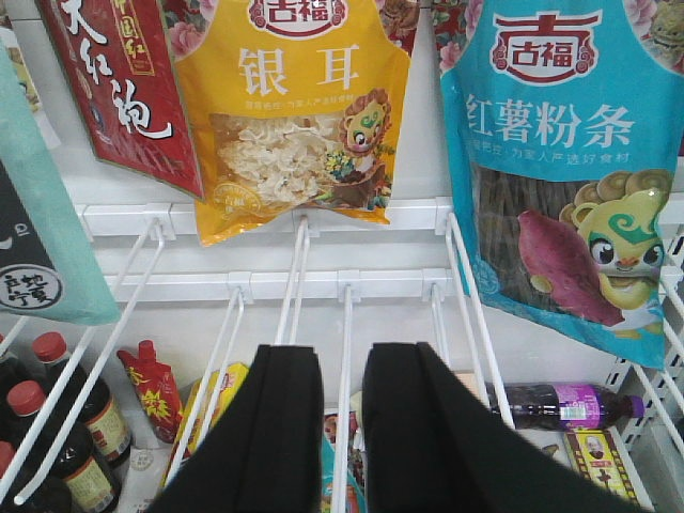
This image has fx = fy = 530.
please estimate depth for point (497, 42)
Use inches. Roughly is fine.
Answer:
Point (497, 42) appears at a camera distance of 15in.
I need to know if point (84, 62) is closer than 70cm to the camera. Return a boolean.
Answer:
true
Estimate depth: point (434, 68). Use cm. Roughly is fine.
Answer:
Seen from the camera, point (434, 68) lies at a depth of 46cm.
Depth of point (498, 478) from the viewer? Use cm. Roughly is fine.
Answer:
In camera coordinates, point (498, 478) has a depth of 7cm.
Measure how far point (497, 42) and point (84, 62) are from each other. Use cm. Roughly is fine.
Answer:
The distance from point (497, 42) to point (84, 62) is 31cm.
